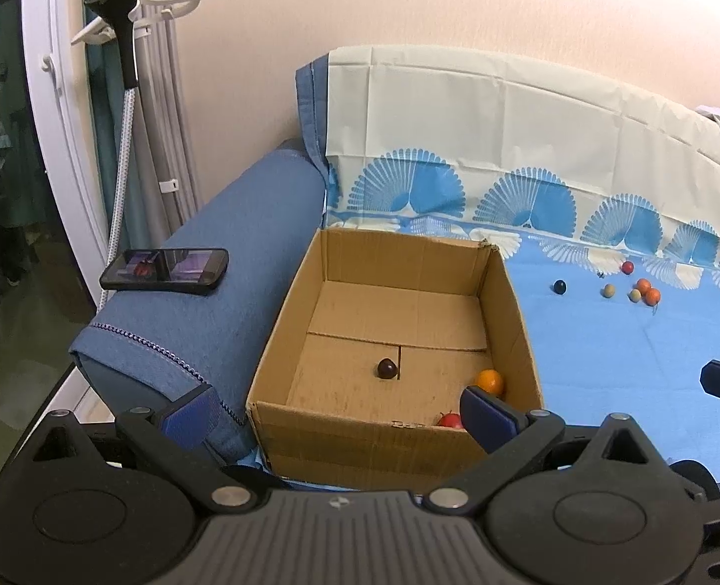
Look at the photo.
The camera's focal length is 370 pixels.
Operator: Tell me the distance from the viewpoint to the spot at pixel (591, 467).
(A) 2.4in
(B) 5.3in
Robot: A
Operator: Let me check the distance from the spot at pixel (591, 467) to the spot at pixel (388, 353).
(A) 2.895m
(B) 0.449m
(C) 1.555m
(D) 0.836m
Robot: B
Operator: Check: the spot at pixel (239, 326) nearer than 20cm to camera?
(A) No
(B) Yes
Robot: A
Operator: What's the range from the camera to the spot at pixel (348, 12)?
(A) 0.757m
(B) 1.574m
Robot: A
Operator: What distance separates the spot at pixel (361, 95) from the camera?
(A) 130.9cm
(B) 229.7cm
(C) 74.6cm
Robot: C
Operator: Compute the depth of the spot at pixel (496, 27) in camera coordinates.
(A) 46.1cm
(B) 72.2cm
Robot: B
